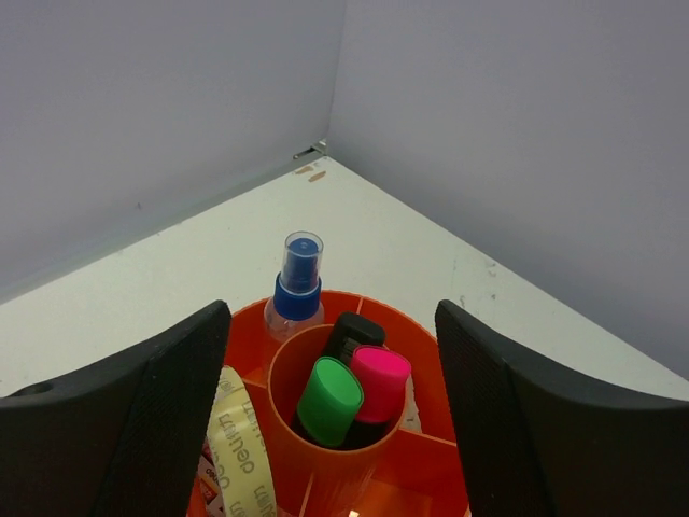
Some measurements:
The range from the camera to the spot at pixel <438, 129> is 47cm.
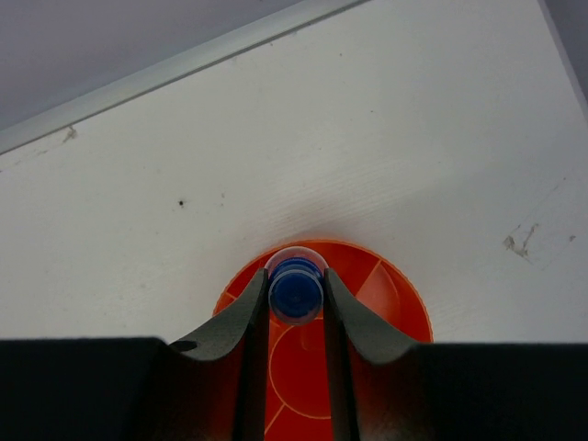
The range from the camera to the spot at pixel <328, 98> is 33cm.
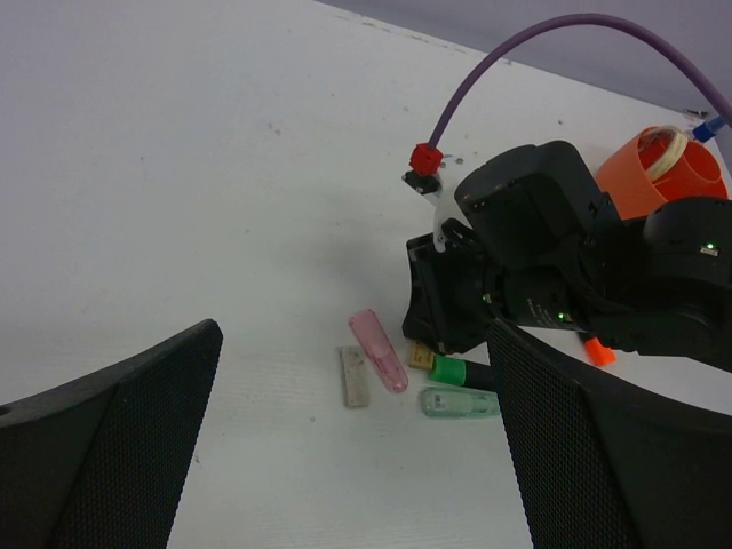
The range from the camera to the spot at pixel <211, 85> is 49cm.
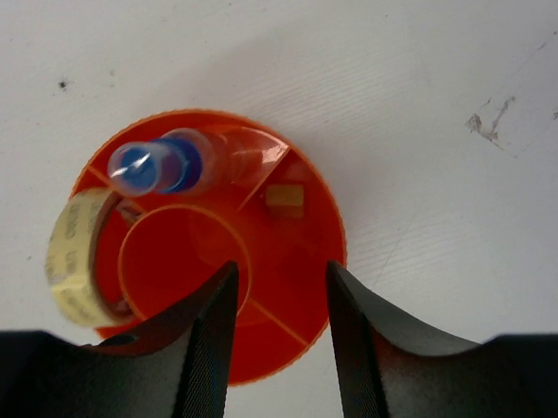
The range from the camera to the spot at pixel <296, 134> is 27cm.
